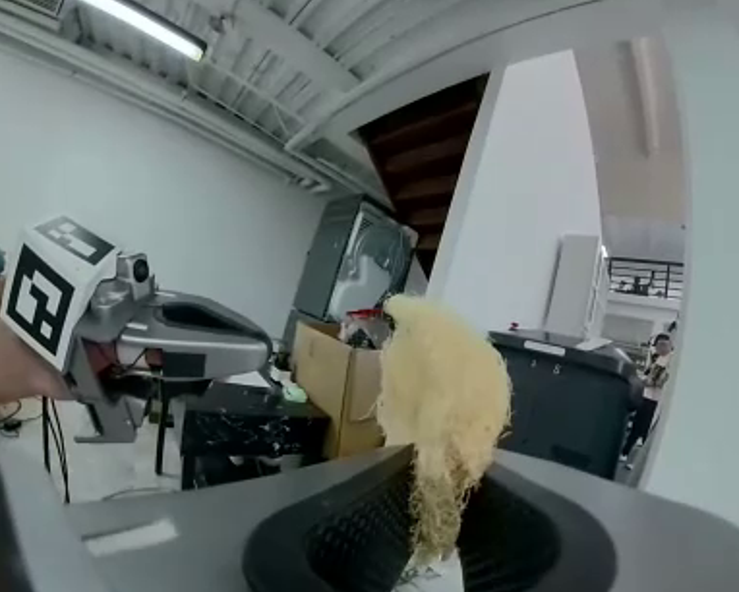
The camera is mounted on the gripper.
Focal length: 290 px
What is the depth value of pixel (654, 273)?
3.933 m

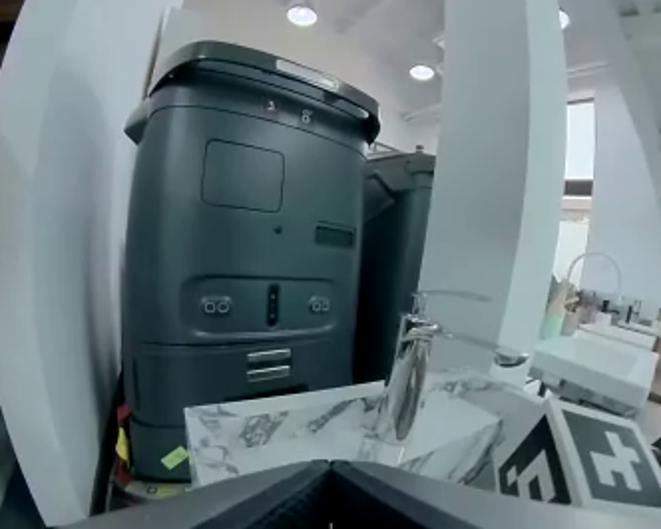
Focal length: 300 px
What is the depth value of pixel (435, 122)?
6.209 m

